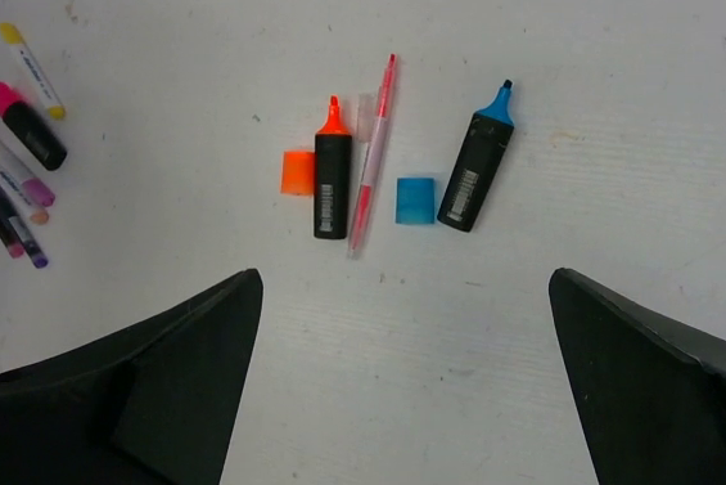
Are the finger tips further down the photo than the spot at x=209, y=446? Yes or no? No.
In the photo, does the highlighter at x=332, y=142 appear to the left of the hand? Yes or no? yes
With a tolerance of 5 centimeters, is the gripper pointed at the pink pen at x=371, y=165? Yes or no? no
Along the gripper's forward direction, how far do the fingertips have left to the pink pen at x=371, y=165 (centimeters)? Along where the gripper points, the separation between its tips and the pink pen at x=371, y=165 is 15.7 centimeters.
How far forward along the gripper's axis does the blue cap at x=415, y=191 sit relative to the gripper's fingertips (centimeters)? Along the gripper's pointing direction, the blue cap at x=415, y=191 lies ahead of the fingertips by 13.3 centimeters.
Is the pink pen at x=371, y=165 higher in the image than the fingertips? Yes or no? Yes.
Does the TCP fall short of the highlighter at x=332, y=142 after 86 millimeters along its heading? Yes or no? yes
